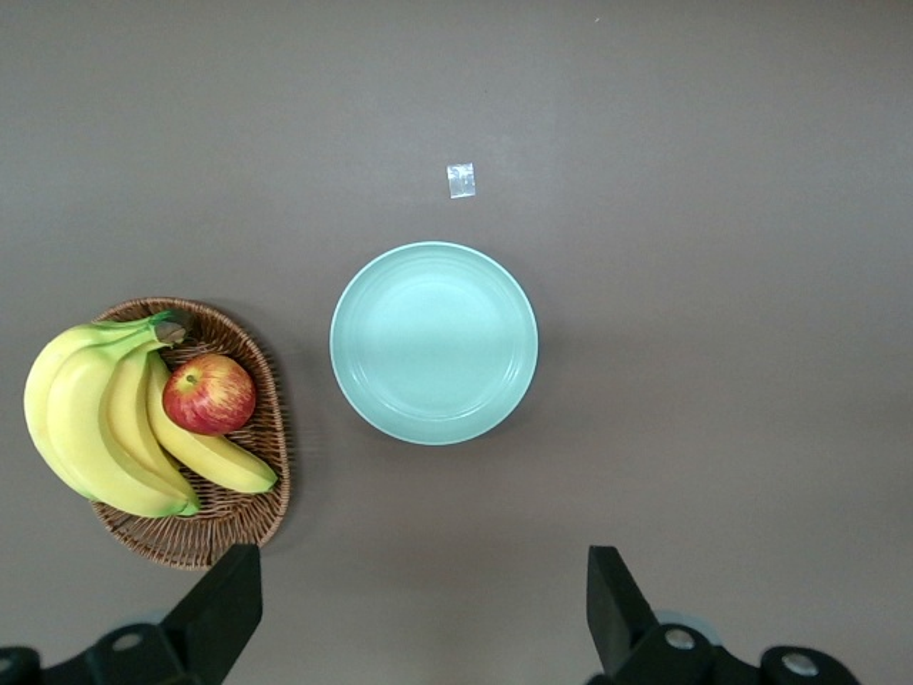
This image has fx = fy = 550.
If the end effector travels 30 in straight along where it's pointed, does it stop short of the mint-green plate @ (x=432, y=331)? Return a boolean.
False

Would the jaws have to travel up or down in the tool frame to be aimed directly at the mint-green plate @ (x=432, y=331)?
Up

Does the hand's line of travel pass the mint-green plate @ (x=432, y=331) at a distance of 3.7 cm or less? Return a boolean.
False

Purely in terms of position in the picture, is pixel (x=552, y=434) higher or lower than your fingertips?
Higher

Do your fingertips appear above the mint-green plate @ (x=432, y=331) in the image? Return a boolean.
False

